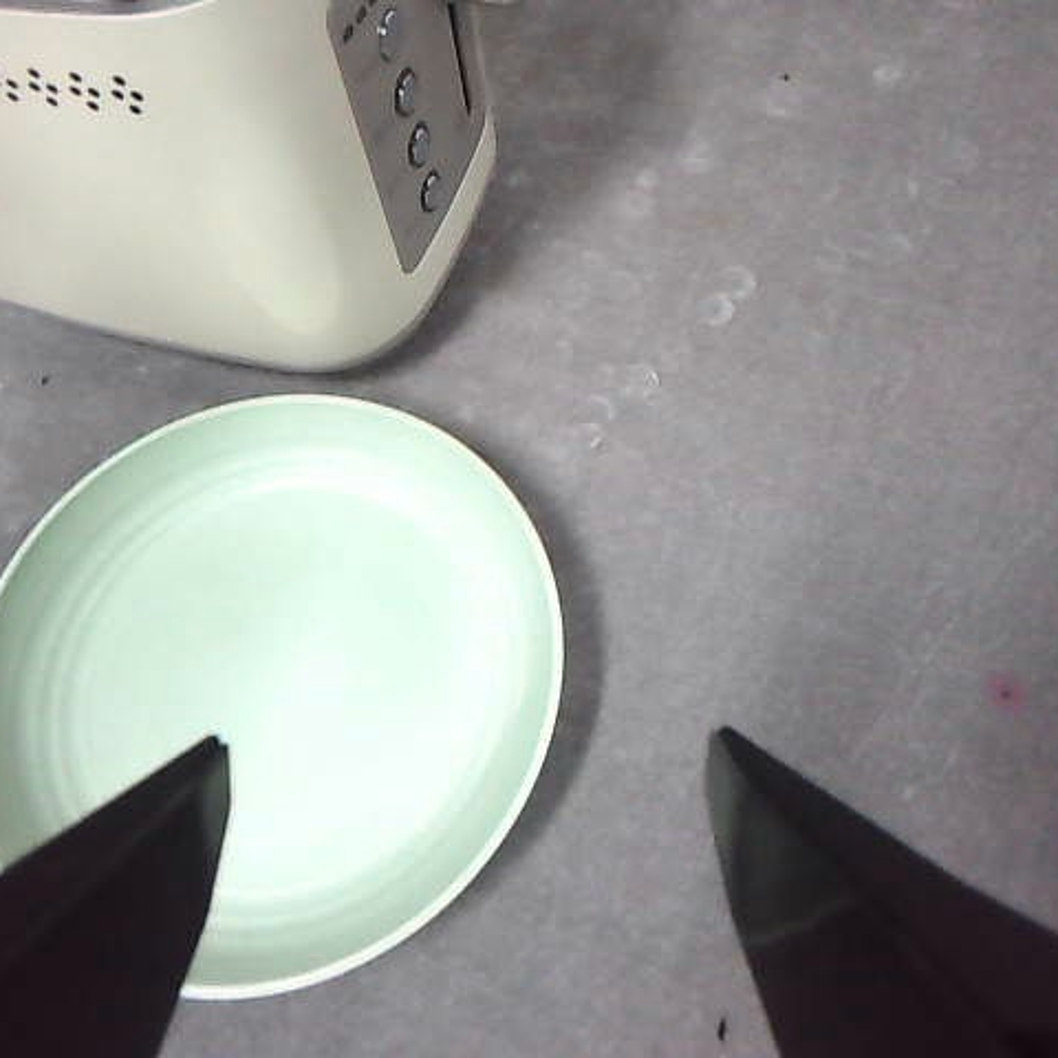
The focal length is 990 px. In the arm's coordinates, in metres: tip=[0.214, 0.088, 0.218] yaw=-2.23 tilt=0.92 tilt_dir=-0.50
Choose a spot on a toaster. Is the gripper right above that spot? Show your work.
Toaster: pixel (221, 177)
Going straight down, the gripper lands at: (599, 965)
Gap right in the image ≈ -0.088 m
Gap up in the image ≈ 0.195 m
Image right, in the arm's axes = (cos(yaw), sin(yaw)) = (cos(-2.23), sin(-2.23)) = (-0.612, -0.790)
Image up, in the arm's axes = (-sin(yaw), cos(yaw)) = (0.790, -0.612)
Move = gap right × image right + gap up × image up = -0.088 × (-0.612, -0.790) + 0.195 × (0.790, -0.612) = (0.208, -0.050) m
Goal = tip + move = (0.214, 0.088) + (0.208, -0.050) = (0.422, 0.038) m
Distance to move = √(0.208² + (-0.050)²) = 0.214 m
Lined up (within 0.02 m)? 0.214 ≥ 0.02, so no
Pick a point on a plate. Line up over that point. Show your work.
Plate: pixel (300, 578)
Going straight down, the gripper lands at: (599, 965)
Gap right in the image ≈ -0.099 m
Gap up in the image ≈ 0.127 m
Image right, in the arm's axes = (cos(yaw), sin(yaw)) = (cos(-2.23), sin(-2.23)) = (-0.612, -0.790)
Image up, in the arm's axes = (-sin(yaw), cos(yaw)) = (0.790, -0.612)
Move = gap right × image right + gap up × image up = -0.099 × (-0.612, -0.790) + 0.127 × (0.790, -0.612) = (0.161, 0.000) m
Goal = tip + move = (0.214, 0.088) + (0.161, 0.000) = (0.375, 0.088) m
Distance to move = √(0.161² + 0.000²) = 0.161 m
Lined up to begin with (within 0.02 m)? 0.161 ≥ 0.02, so no
